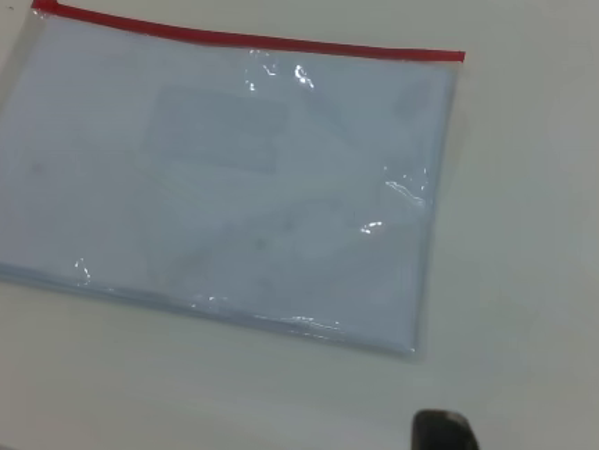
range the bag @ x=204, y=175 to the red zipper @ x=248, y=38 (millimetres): 128
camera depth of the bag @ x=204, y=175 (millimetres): 561
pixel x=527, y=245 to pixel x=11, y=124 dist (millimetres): 353
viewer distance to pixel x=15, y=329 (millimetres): 499
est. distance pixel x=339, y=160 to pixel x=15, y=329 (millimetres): 233
